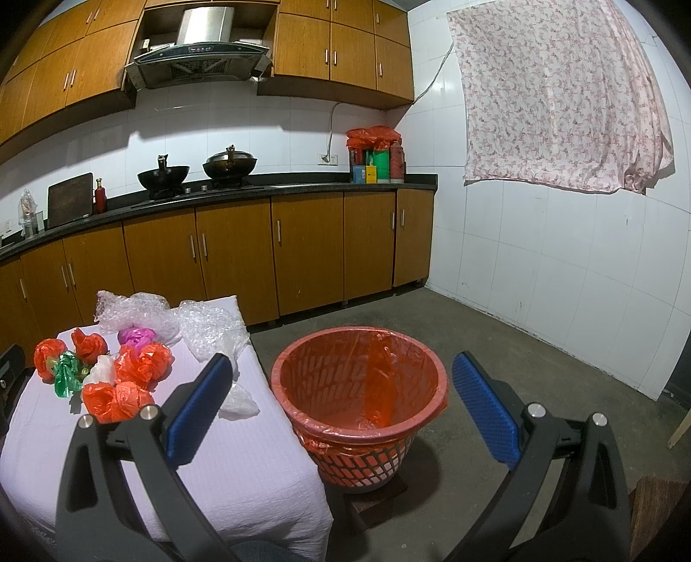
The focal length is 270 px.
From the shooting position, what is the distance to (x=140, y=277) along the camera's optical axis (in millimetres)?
999

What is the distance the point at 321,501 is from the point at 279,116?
203.1 centimetres

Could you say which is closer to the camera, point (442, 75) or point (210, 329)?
point (210, 329)

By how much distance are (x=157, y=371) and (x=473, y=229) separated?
5.691 ft

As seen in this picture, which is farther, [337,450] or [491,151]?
[491,151]

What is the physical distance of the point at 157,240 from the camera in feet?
3.295

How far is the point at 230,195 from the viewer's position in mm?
1116

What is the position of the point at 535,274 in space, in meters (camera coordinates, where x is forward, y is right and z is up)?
(1.220, 1.083, 0.045)

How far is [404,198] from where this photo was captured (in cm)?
163.5

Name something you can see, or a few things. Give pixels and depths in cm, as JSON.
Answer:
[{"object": "lined orange bin", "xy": [361, 385], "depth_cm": 55.9}]

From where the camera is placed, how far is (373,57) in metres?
1.392

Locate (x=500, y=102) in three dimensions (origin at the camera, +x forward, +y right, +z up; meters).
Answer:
(1.128, 0.957, 1.099)

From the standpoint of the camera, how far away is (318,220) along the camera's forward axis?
1.404m

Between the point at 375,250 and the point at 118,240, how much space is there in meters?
1.461

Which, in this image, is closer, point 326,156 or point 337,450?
point 337,450

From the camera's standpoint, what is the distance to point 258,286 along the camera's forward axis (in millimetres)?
1342

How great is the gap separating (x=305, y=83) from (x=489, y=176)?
130.3 cm

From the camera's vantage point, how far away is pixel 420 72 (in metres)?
1.522
